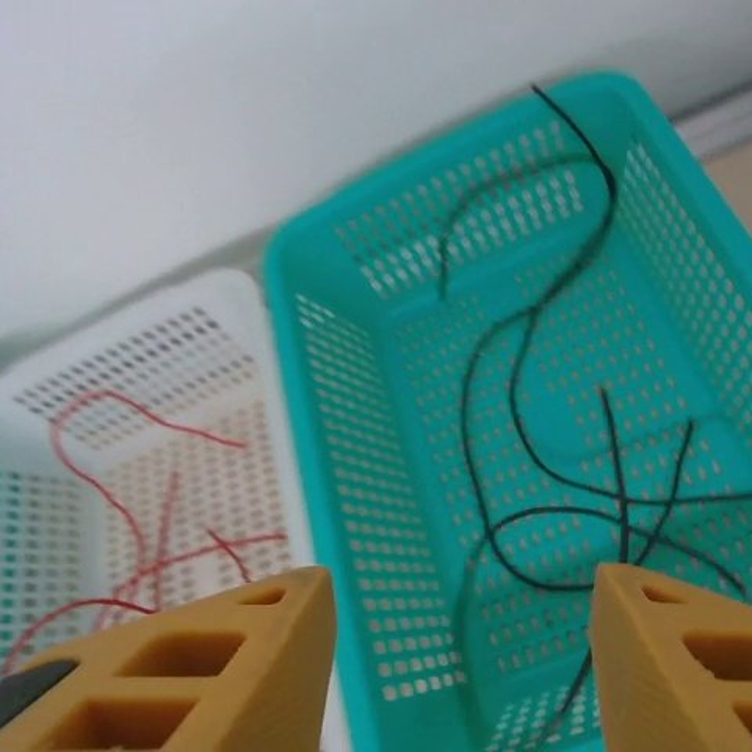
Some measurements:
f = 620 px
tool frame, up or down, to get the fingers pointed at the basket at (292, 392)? down
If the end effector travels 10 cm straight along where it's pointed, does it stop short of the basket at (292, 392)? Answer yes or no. yes
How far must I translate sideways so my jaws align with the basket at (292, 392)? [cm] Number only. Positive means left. 10.1
